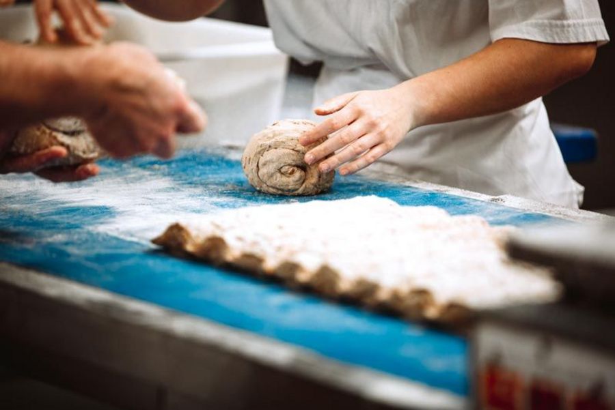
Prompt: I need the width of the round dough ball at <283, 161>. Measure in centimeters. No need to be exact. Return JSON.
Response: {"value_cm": 13}

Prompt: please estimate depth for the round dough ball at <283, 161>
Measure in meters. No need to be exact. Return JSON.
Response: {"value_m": 1.70}

